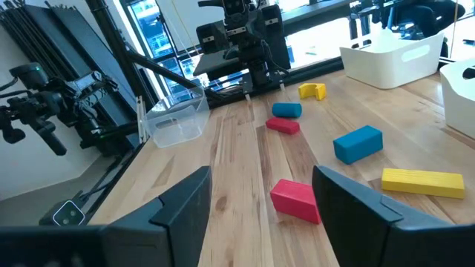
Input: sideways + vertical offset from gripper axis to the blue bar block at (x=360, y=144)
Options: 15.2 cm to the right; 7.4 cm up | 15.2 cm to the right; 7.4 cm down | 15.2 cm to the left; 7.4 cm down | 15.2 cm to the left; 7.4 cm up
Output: 15.2 cm to the right; 7.4 cm down
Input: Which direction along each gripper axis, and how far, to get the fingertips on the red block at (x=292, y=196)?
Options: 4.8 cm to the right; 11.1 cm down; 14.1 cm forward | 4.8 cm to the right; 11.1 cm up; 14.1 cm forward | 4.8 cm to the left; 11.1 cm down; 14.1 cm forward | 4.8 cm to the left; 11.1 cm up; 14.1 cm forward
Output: 4.8 cm to the right; 11.1 cm down; 14.1 cm forward
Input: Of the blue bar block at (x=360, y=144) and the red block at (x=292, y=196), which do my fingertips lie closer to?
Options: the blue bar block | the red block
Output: the red block
